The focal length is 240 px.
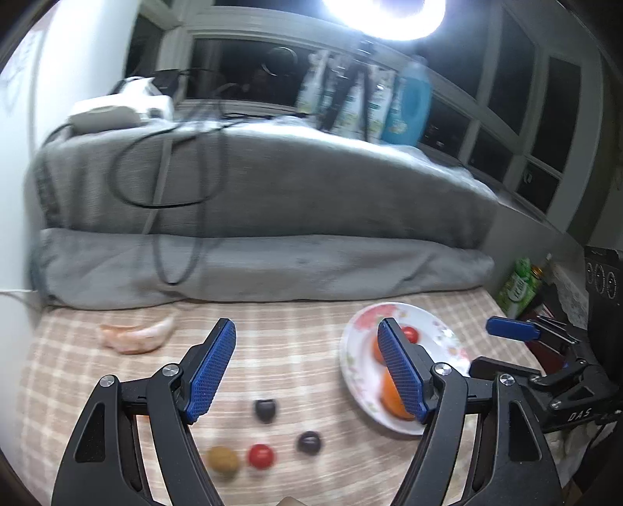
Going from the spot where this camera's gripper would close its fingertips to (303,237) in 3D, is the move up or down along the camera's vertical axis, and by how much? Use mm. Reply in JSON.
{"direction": "up", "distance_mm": 62}

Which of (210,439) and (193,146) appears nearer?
(210,439)

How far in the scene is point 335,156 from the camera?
0.266 m

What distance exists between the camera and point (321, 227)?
326mm

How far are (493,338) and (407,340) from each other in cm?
39.0

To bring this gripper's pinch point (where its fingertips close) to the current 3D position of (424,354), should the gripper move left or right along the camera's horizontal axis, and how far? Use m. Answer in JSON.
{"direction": "right", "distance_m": 0.048}

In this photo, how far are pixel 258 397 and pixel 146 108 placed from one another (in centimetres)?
36.4

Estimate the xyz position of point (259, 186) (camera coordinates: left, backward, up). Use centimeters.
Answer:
(5.5, -26.8, 8.4)

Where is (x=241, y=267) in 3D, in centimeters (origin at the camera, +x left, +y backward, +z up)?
(7.6, -27.2, -1.0)

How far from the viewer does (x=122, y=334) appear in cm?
18.9

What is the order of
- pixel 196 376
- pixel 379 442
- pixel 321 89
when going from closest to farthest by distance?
pixel 196 376 < pixel 379 442 < pixel 321 89

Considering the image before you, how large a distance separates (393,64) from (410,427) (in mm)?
1181

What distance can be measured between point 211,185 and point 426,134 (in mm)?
1275

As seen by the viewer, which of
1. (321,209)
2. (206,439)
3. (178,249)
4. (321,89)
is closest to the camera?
(206,439)

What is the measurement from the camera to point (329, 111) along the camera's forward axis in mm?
371

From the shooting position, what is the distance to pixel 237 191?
0.869ft

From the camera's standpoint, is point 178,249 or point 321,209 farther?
point 321,209

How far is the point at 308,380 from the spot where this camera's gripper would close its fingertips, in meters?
0.140

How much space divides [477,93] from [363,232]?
4.831 feet

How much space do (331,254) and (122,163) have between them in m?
0.293

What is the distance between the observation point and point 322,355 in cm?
26.1

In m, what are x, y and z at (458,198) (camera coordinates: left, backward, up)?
(-0.266, -0.349, 0.105)

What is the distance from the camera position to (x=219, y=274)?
0.266m

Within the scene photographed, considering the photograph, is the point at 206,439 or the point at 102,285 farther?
the point at 102,285

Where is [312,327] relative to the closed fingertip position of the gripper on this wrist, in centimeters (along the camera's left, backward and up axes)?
(-0.7, -16.1, -5.1)

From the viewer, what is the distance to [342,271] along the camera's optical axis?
0.325 m

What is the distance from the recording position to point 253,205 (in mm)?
282
